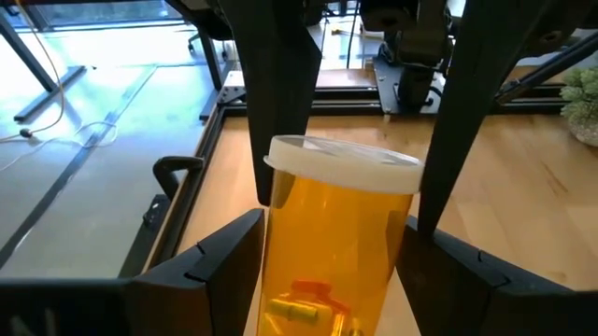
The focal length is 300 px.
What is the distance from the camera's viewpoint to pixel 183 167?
551mm

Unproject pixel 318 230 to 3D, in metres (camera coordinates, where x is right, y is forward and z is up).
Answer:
(0.004, 0.081, -0.016)

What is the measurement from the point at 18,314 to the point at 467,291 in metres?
0.075

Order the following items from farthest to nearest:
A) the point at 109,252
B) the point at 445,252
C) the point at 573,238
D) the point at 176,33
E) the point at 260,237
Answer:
the point at 176,33, the point at 109,252, the point at 573,238, the point at 260,237, the point at 445,252

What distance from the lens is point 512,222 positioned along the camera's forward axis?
43.8cm

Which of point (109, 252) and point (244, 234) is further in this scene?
point (109, 252)

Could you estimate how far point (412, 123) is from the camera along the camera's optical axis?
625 mm

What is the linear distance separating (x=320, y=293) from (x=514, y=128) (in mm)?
666

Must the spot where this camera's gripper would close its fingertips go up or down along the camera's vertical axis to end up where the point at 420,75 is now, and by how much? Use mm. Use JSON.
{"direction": "up", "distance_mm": 191}

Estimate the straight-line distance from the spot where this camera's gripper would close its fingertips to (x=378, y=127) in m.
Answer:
0.545

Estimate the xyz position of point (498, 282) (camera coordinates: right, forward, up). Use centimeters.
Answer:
(3.8, 5.8, -2.2)

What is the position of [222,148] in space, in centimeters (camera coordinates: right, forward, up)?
(-15.7, 60.6, 4.4)

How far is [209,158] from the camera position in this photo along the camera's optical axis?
586 mm

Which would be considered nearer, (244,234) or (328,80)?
(244,234)

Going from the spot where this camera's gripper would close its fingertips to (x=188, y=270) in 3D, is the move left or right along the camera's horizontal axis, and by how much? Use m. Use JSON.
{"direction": "left", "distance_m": 0.034}

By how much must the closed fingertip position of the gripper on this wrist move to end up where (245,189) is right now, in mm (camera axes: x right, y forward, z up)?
(-107, 415, -13)

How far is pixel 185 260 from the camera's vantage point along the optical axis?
0.067 metres

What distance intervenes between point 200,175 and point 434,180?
19.85 inches

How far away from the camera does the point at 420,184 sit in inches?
3.34

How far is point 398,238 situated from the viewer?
0.087 metres

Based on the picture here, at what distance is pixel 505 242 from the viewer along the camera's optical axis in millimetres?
417

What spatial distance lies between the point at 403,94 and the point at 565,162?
0.299m

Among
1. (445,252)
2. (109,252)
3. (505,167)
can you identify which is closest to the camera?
(445,252)

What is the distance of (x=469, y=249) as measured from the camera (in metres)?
0.072

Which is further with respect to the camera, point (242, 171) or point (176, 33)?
point (176, 33)

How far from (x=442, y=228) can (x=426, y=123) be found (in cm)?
26.3

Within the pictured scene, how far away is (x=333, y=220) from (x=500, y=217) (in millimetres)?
471
